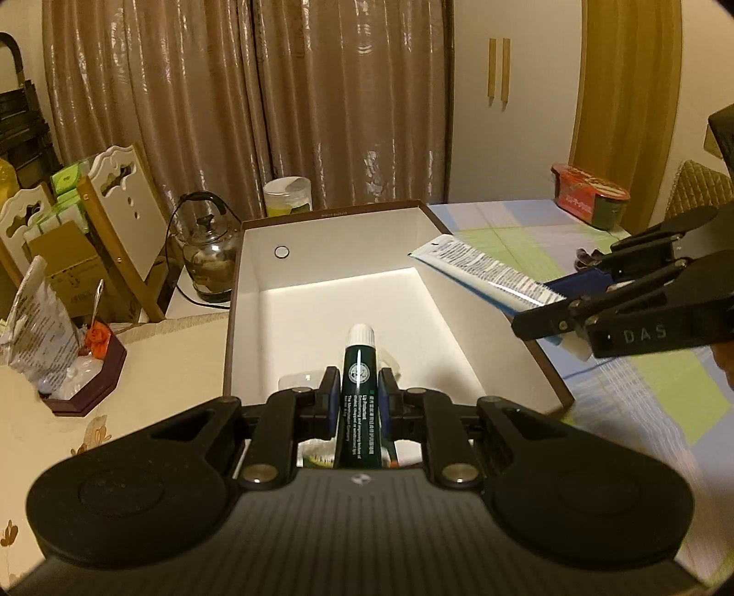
At what distance from the camera does the spot at pixel column 623, row 431 appear?
Estimated at 10.9 inches.

At what distance from the camera does the spot at pixel column 242, row 414 appear?
Estimated at 3.6 inches.

At what distance from the camera does the spot at pixel column 353, row 304 appear?
Estimated at 18.4 inches.

At what distance from the camera does the spot at pixel column 141, row 229 appear?
Estimated at 35.6 inches.

At what distance from the camera does the spot at pixel column 247, row 62 appear?
Estimated at 42.4 inches.

